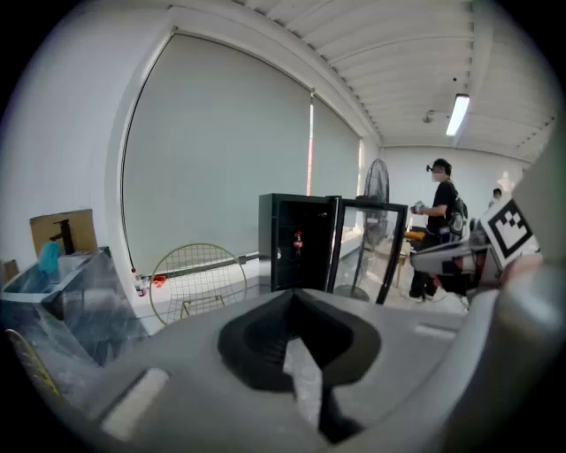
From the viewpoint of this photo, the spot at column 196, row 143 is 78.5 cm away.
From the viewpoint, the spot at column 331, row 121 is farther than the spot at column 289, row 195 by approximately 107.1 cm.
Between the spot at column 383, row 253 and the spot at column 257, row 113, the one closer to the camera is the spot at column 383, row 253.
